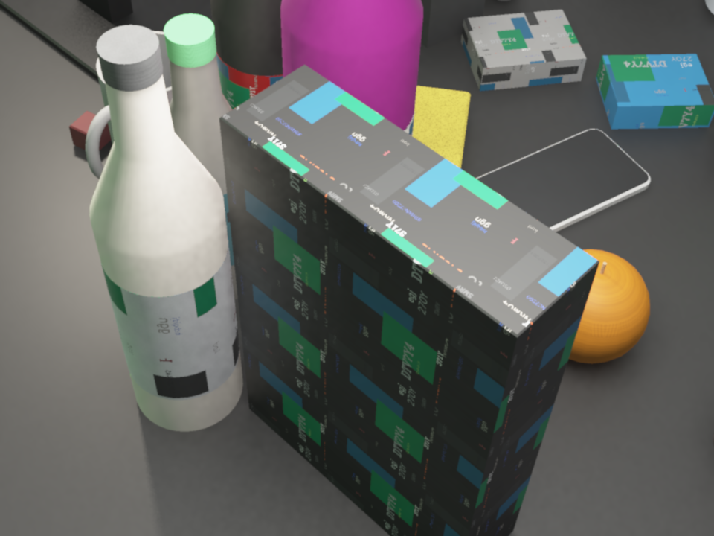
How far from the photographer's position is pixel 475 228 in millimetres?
471

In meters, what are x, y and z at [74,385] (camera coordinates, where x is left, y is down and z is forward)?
(0.200, 0.083, 0.733)

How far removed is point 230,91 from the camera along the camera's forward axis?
29.37 inches

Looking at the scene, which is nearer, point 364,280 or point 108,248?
point 364,280

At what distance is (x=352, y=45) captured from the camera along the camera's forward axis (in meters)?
0.61

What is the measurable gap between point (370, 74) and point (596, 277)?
216 millimetres

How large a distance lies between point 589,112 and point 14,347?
529mm

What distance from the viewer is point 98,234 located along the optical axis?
1.891 feet

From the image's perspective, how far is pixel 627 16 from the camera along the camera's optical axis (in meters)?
1.02

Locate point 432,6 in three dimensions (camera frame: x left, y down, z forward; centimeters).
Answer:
(-6.9, -23.8, 94.5)

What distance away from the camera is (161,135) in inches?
21.13

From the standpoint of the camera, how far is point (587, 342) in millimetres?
710

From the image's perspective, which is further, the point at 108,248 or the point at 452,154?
the point at 452,154

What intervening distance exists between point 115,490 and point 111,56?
31.2cm

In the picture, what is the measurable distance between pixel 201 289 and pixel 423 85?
0.41 metres

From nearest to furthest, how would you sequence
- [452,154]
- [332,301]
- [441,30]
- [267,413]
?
1. [332,301]
2. [267,413]
3. [452,154]
4. [441,30]

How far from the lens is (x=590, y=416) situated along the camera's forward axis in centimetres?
72.8

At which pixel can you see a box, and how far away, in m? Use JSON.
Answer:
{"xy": [522, 50], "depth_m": 0.939}
